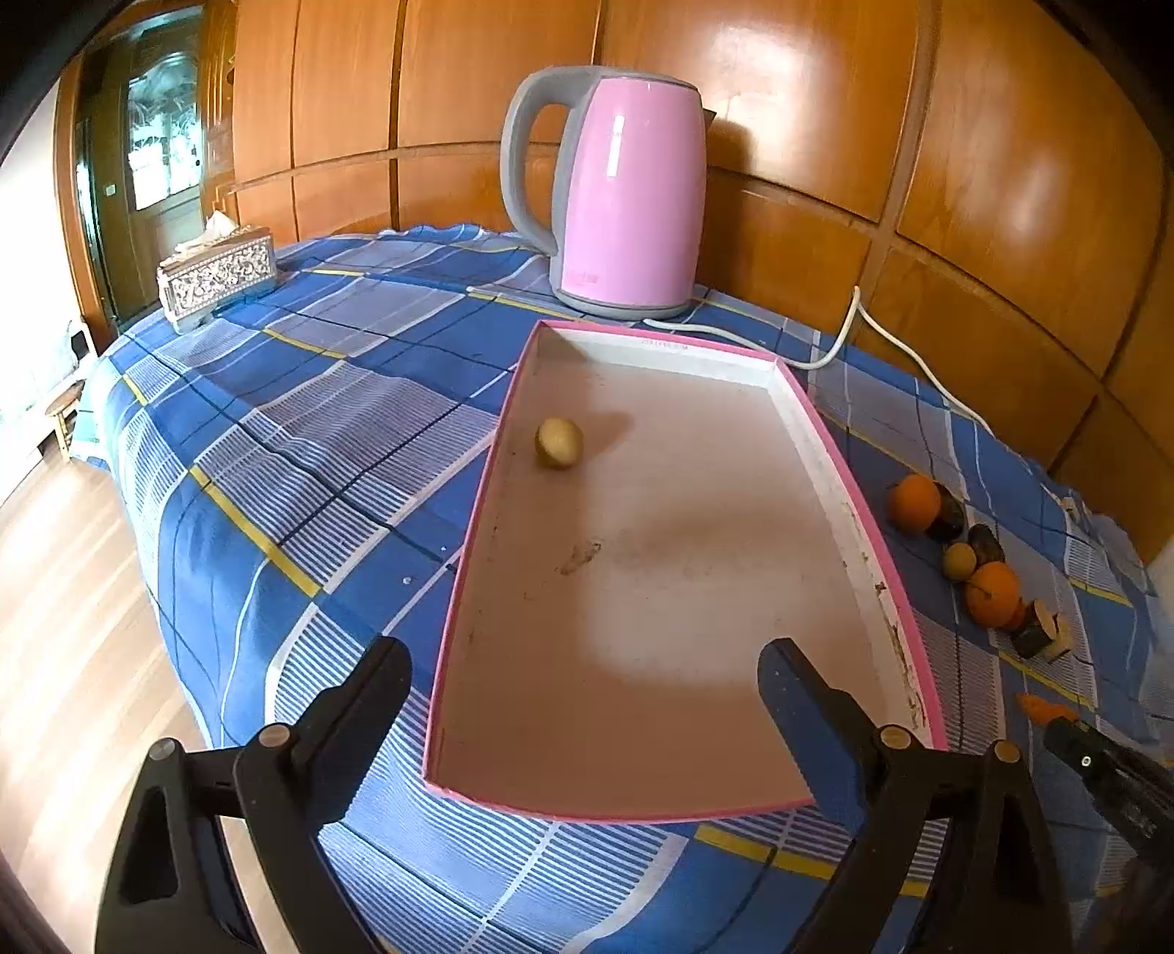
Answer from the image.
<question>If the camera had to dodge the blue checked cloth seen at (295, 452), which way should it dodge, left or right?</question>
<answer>Right</answer>
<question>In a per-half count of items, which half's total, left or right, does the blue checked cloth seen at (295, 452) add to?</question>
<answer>Left</answer>
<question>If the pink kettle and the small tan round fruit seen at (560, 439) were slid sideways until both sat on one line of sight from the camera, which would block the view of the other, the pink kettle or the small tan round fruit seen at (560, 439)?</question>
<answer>The small tan round fruit</answer>
